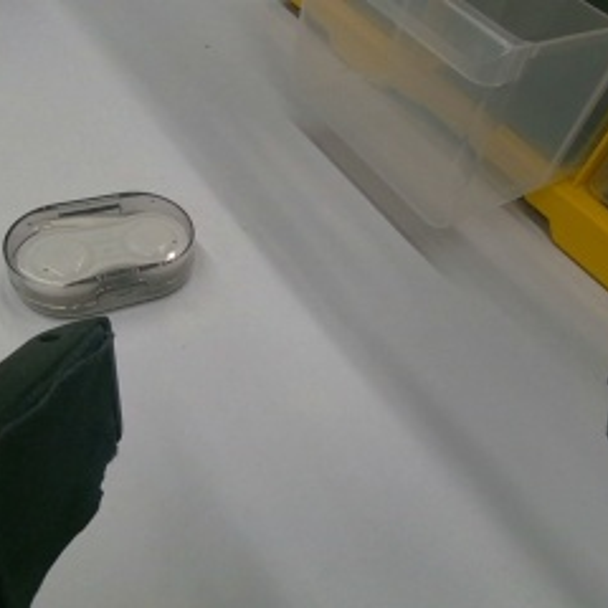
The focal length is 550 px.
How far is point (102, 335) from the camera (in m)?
0.09
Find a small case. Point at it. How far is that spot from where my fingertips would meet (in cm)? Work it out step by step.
Where the fingertips would meet: at (359, 335), depth ≈ 11.2 cm
Small case: at (100, 249), depth ≈ 19.8 cm
Ahead = object depth - fingertip depth = 19.8 - 11.2 = 8.6 cm
Right of the fingertips ≈ -8.7 cm
Down from the fingertips ≈ -2.6 cm
Distance = √(ahead² + right² + down²) = √(8.6² + (-8.7)² + (-2.6)²) = 12.5 cm
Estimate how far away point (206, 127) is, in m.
0.28
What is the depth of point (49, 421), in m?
0.07
